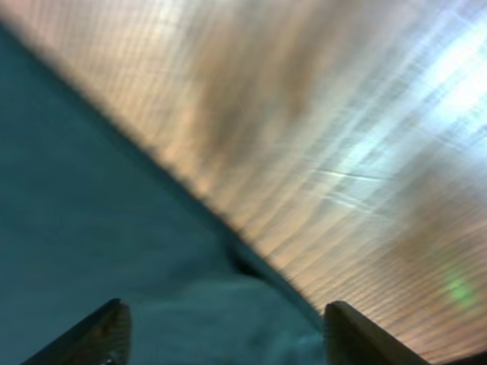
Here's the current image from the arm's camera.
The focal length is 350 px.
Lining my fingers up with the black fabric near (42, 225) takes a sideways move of 9.4cm to the left.
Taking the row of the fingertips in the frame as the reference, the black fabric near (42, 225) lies above it.
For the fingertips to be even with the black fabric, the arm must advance 8.0cm.
